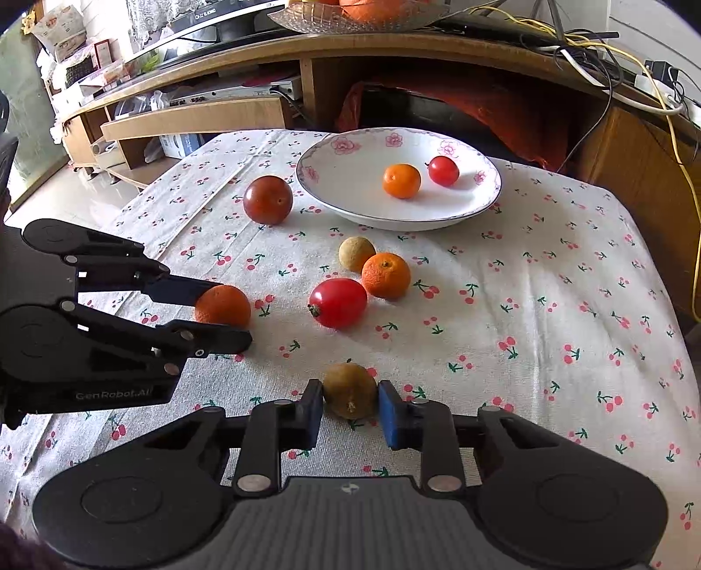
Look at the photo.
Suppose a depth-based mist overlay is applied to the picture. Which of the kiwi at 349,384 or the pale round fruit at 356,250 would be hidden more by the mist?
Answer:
the pale round fruit
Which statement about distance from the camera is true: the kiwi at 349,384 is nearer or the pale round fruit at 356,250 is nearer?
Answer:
the kiwi is nearer
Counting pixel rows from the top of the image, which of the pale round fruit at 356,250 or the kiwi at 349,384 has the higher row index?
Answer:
the kiwi
